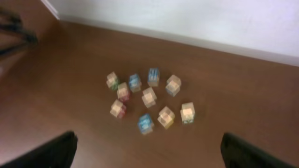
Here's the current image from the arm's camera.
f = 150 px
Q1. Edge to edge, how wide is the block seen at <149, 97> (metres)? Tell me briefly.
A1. Around 0.042 m across.

